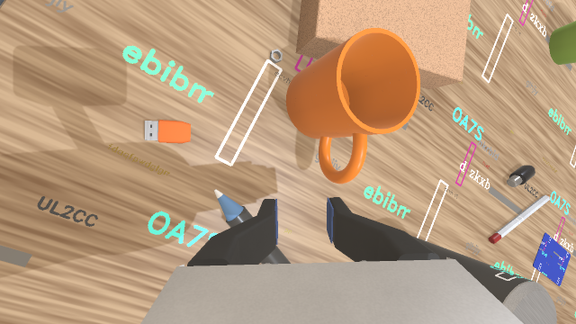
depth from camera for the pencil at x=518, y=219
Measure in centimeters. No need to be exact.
approximately 36 centimeters

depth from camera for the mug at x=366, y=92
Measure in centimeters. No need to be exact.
approximately 23 centimeters

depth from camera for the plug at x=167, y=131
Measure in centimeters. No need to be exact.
approximately 19 centimeters

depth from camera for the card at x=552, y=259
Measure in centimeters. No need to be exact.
approximately 40 centimeters

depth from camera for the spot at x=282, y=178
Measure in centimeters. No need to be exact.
approximately 24 centimeters

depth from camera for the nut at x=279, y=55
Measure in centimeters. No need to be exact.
approximately 23 centimeters

